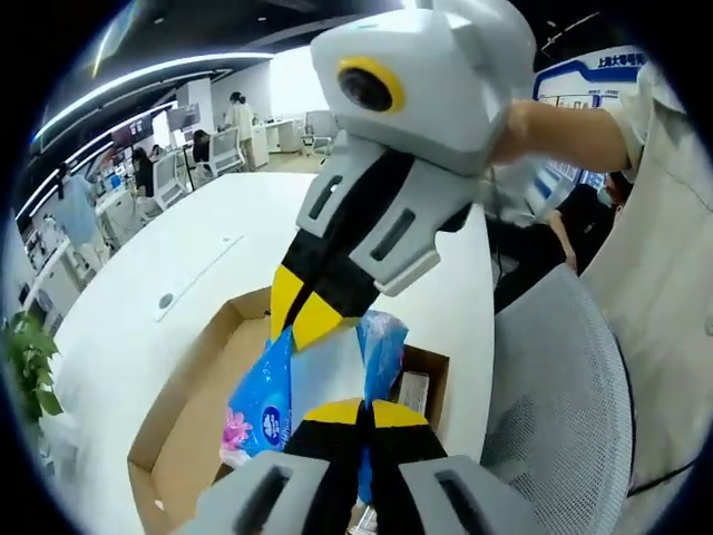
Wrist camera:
the blue tissue pack located at [265, 396] depth estimate (mm):
104
pixel [489, 295] depth estimate (mm):
394
pixel [253, 181] depth estimate (mm):
791
